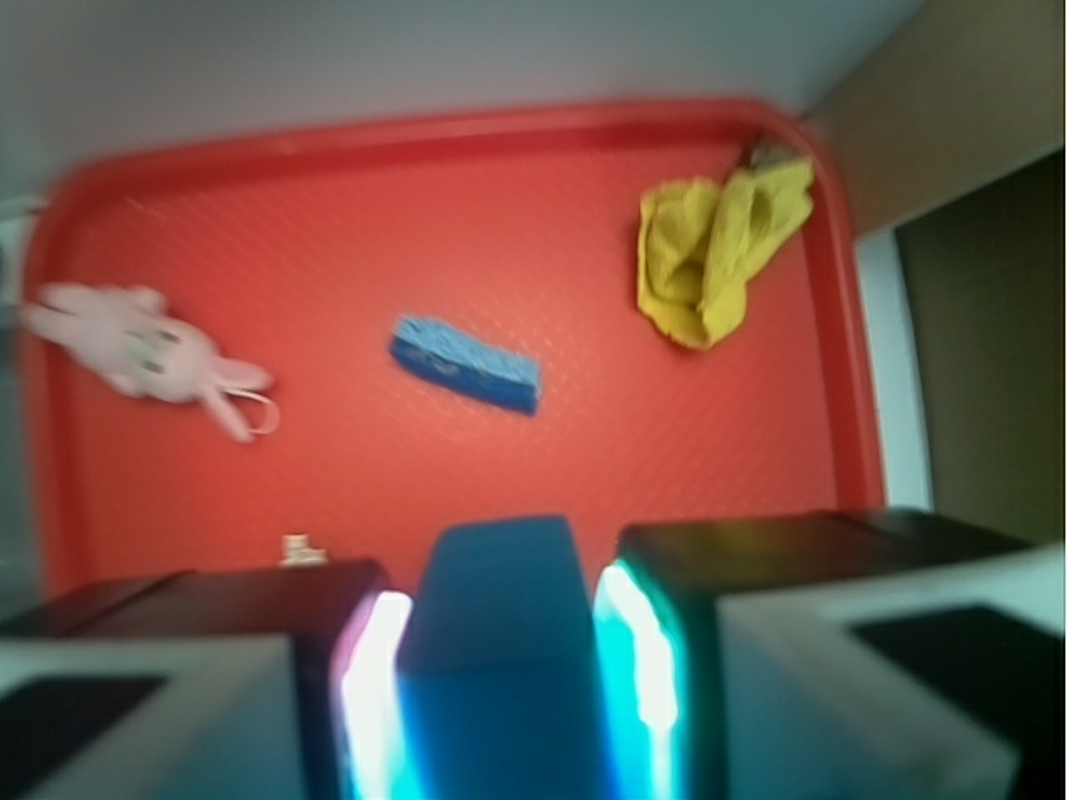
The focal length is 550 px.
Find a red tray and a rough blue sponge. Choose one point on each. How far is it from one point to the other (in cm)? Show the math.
Red tray: at (417, 130), depth ≈ 27.0 cm
Rough blue sponge: at (465, 364), depth ≈ 26.5 cm
Difference in the image plane ≈ 12.0 cm
Depth difference = 27.0 - 26.5 = 0.5 cm
Straight-line distance = √(difference in the image plane² + depth difference²) = √(12.0² + 0.5²) = 12.0 cm
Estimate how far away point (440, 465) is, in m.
0.278
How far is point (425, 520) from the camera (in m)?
0.275
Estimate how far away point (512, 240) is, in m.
0.284
